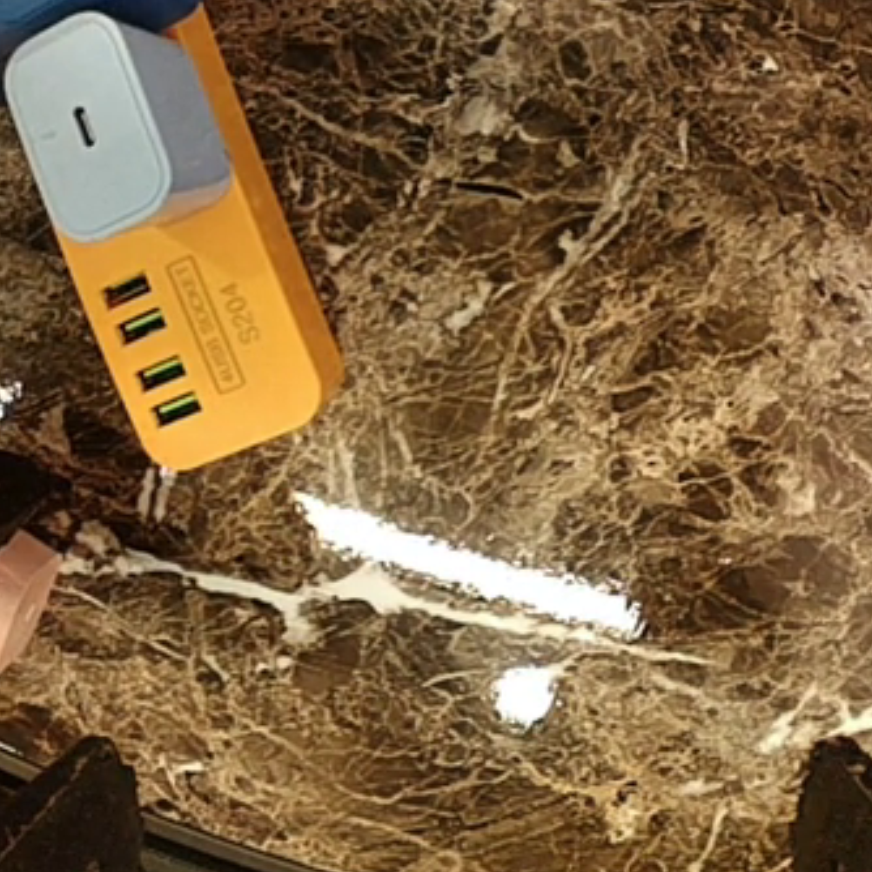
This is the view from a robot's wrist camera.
If you push the plug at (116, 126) sideways from its right side, as seen from the camera, does it move away from the gripper or toward the gripper?
[A] away from the gripper
[B] toward the gripper
Answer:
A
Measuring in pixels up from the bottom edge of the photo, is the plug at a lesser height than the orange power strip?
[A] yes
[B] no
Answer:
B
